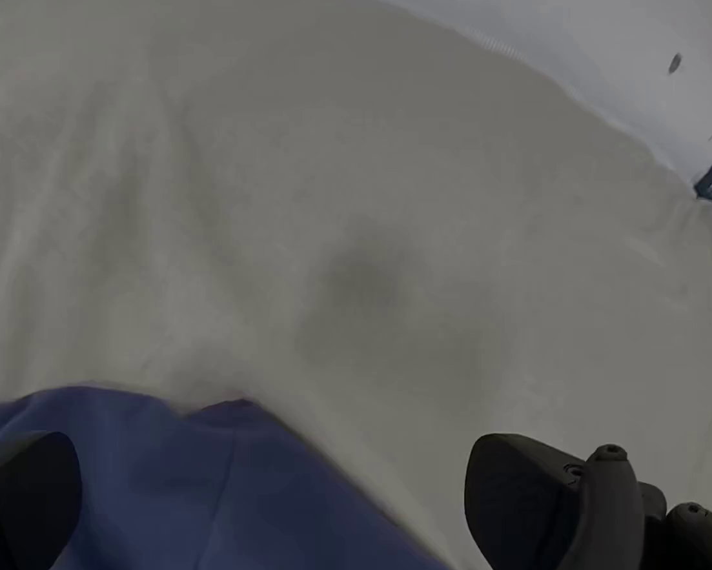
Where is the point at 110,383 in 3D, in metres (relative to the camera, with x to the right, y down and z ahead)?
(-0.094, 0.040, 0.117)

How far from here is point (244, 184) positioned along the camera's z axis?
0.17 meters

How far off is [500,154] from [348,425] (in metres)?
0.20

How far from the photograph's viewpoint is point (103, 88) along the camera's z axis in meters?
0.18

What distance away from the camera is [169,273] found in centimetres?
14.2

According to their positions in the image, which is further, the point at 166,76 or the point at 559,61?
the point at 559,61

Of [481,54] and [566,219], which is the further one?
[481,54]

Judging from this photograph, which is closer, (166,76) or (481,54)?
(166,76)

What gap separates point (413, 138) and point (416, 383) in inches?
5.84

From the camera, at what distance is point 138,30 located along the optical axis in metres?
0.22

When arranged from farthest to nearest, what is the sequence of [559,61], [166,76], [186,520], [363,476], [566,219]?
[559,61] > [566,219] > [166,76] > [363,476] > [186,520]

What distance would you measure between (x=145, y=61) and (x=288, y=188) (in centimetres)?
16.3

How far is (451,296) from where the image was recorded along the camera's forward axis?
0.17 m

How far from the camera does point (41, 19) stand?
0.21 metres

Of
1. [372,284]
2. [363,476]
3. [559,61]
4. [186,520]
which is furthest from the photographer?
[559,61]

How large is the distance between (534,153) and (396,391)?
8.40 inches

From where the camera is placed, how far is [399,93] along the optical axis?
0.787 feet

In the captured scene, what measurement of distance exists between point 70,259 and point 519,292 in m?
0.23

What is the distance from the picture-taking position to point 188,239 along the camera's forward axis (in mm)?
152

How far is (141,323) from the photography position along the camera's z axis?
130 millimetres

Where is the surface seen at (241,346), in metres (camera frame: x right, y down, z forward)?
(-0.045, 0.025, 0.139)

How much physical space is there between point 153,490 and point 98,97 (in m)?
0.23

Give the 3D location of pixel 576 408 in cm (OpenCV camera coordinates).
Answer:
(12.0, 6.5, 17.0)
